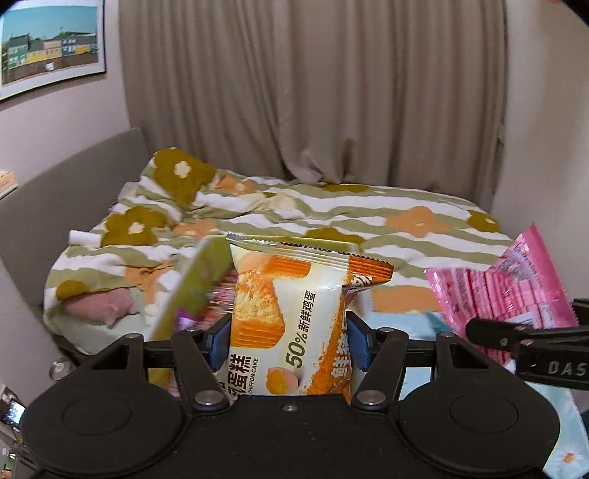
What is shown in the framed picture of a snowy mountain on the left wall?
The framed picture shows a row of buildings under a blue sky, not a snowy mountain.
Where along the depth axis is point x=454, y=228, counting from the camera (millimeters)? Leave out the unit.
983
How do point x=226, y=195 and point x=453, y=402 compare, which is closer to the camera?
point x=453, y=402
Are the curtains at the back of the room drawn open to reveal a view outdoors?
No, the curtains are closed.
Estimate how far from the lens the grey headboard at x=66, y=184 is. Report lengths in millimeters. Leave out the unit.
860
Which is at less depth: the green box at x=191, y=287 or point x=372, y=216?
green box at x=191, y=287
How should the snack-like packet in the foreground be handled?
Grip it gently to avoid crushing it.
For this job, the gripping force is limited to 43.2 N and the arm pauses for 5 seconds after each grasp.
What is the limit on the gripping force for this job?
43.2 N
